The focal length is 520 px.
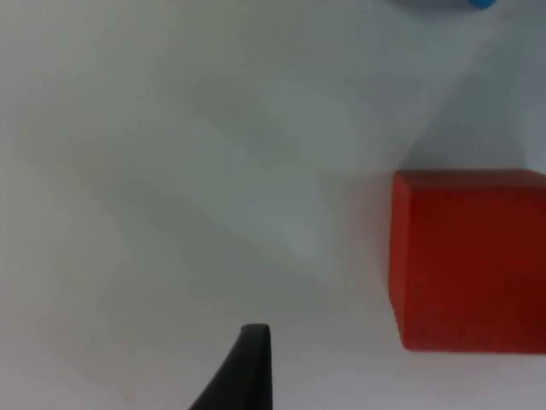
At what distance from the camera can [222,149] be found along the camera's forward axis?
0.671 feet

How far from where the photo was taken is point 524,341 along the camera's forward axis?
0.149 m

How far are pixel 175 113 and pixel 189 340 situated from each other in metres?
0.093

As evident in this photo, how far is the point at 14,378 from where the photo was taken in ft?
0.766

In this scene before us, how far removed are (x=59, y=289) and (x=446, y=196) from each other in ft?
0.538

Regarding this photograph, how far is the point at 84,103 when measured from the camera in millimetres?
211

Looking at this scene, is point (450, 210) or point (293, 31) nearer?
point (450, 210)

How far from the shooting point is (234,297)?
213 millimetres

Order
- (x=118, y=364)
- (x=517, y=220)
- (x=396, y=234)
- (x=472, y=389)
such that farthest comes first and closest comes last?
(x=118, y=364), (x=472, y=389), (x=396, y=234), (x=517, y=220)

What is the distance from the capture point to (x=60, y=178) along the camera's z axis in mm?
217

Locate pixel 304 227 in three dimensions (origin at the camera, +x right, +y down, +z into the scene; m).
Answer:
(0.011, 0.005, 0.204)

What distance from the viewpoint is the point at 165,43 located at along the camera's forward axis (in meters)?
0.202

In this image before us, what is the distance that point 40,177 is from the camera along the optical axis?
218mm

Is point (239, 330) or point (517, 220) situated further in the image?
point (239, 330)

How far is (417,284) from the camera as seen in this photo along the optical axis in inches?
5.93

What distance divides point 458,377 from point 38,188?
18.5cm

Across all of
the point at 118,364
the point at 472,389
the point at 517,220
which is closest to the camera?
the point at 517,220

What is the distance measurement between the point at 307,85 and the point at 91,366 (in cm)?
14.9

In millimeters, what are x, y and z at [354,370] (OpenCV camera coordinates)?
(31, 62, 210)

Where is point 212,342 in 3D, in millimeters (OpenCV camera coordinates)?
(-26, 53, 217)

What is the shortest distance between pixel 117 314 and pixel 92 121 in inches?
3.16

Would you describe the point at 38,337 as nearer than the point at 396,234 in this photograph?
No

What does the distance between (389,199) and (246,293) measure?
2.68 inches
